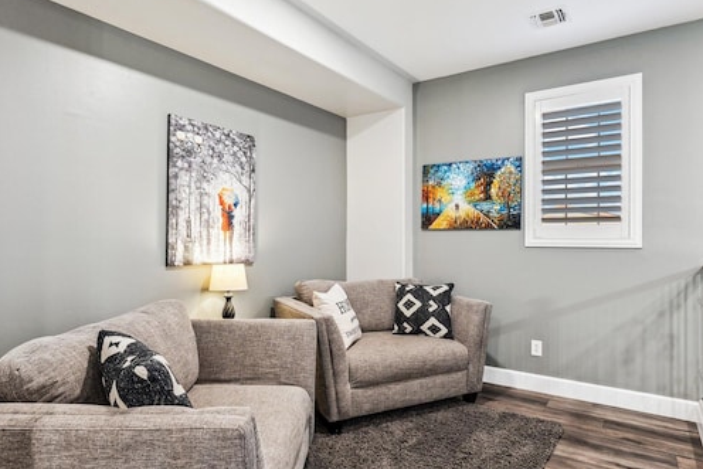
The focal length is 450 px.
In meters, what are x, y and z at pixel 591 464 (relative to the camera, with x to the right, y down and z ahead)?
(1.24, 1.18, 2.30)

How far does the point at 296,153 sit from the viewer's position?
12.0ft

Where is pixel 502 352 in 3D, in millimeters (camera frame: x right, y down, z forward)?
(1212, 943, 3591)

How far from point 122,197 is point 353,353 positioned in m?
1.59

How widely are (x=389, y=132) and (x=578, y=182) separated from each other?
5.23 ft

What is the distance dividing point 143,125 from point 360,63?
1.60 m

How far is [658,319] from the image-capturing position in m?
2.97

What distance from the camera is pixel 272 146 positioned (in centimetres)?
344

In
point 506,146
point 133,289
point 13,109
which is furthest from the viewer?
point 506,146

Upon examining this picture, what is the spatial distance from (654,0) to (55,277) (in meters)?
3.58

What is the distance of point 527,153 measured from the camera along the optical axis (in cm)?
346

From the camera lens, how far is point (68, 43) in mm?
2253

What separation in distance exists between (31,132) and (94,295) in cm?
83

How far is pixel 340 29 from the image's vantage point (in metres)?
3.04

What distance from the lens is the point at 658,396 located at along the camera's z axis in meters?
2.96

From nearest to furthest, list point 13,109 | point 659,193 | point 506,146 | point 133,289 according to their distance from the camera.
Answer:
point 13,109
point 133,289
point 659,193
point 506,146

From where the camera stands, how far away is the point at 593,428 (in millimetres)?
2733

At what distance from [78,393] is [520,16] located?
302 cm

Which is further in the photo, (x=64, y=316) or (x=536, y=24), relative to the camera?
(x=536, y=24)

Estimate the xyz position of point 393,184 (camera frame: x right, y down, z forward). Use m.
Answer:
(0.37, -0.43, 3.94)

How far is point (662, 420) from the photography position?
9.38 ft

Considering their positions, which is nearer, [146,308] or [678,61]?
[146,308]

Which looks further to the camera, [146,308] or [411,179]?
[411,179]
